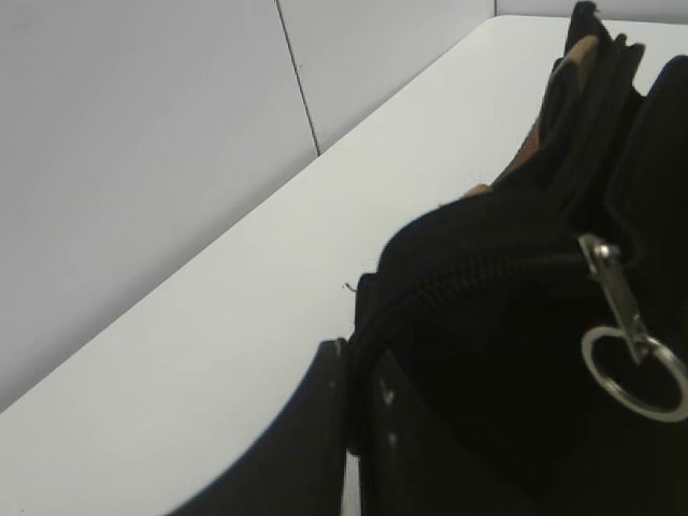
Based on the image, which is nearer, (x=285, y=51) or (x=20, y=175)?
(x=20, y=175)

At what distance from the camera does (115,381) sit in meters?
0.335

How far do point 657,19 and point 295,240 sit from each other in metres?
0.610

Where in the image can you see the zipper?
(484, 275)

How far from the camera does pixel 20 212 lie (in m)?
0.363

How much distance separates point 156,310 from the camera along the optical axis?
0.382m

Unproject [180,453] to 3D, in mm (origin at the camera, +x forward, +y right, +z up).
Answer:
(286, -88, -114)

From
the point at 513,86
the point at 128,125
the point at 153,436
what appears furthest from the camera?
the point at 513,86

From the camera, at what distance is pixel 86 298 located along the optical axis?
409 mm

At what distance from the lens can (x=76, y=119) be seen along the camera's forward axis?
0.381 m

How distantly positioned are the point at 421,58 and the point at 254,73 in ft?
0.986

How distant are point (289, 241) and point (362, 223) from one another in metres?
0.062

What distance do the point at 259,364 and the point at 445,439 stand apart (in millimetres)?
258

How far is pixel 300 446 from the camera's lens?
7.6 centimetres

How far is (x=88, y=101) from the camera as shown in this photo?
38.4 centimetres

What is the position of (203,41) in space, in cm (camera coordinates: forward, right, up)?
(44.6, -11.8, 16.7)

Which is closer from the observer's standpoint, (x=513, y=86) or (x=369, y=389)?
(x=369, y=389)

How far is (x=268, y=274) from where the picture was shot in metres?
0.395
